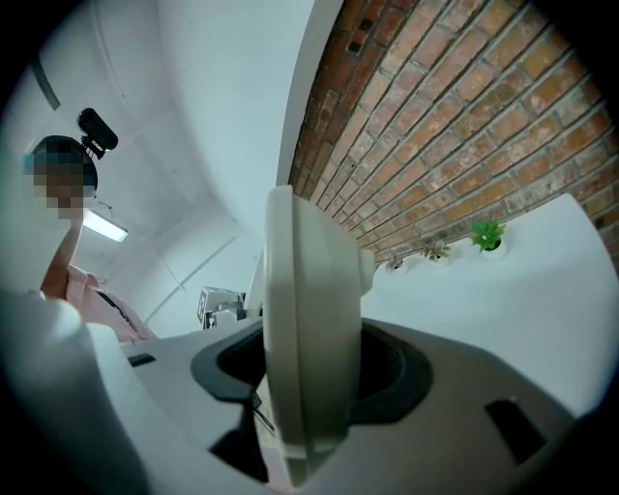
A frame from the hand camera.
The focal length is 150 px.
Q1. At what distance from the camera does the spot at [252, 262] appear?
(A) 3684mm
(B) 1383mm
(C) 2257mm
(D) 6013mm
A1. C

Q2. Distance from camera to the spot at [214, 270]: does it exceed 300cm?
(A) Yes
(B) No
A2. B

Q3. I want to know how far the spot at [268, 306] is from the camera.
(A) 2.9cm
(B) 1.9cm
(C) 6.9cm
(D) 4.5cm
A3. C

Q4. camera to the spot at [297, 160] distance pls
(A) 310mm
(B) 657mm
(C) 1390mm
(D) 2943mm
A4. B

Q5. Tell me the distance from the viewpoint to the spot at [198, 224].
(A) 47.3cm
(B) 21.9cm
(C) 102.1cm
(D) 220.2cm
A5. D

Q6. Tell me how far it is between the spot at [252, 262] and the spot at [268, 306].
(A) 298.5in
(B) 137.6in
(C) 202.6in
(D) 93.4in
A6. D

